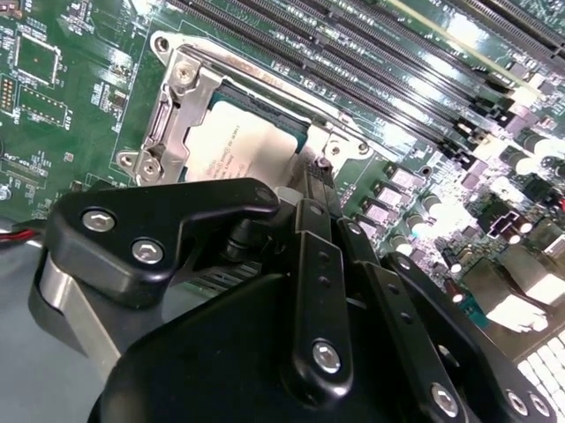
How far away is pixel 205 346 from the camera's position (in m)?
0.063

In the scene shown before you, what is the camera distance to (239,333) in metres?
0.069

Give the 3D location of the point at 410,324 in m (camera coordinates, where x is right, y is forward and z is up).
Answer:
(0.031, 0.083, -0.027)

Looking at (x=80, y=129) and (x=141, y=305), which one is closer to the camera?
(x=141, y=305)

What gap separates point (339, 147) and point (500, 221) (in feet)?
0.274

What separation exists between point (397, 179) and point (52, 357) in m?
0.165

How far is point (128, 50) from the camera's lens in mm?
139

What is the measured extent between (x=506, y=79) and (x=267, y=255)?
0.101 m

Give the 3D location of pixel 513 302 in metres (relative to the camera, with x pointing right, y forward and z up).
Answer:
(0.108, 0.161, -0.044)

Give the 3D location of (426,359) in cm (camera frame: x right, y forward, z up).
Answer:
(3.1, 7.4, -3.2)

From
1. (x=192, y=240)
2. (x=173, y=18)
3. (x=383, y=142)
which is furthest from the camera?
(x=383, y=142)

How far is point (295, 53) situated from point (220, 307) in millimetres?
104

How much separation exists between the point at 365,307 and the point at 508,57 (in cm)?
11.5

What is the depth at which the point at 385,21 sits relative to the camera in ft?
0.423

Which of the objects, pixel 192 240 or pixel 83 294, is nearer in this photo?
pixel 83 294

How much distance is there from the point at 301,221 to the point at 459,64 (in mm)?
91

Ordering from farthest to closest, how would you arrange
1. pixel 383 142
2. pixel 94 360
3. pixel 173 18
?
pixel 383 142, pixel 173 18, pixel 94 360

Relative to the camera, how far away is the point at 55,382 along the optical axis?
13.7 cm

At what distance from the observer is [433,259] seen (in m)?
0.186

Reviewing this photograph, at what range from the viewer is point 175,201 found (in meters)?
0.091

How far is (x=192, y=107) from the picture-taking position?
5.60 inches

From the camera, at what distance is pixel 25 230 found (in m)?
0.159

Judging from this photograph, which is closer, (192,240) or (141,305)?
(141,305)
